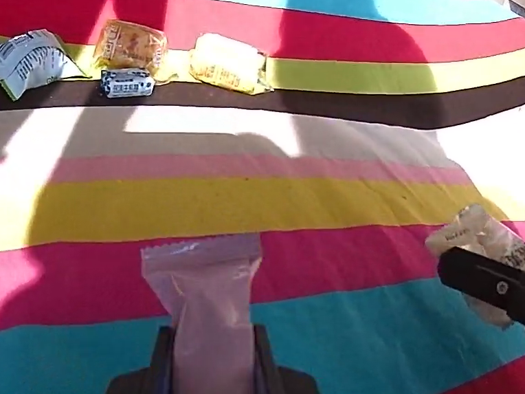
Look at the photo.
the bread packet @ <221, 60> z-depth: 31.3 centimeters
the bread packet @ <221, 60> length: 6.1 centimeters
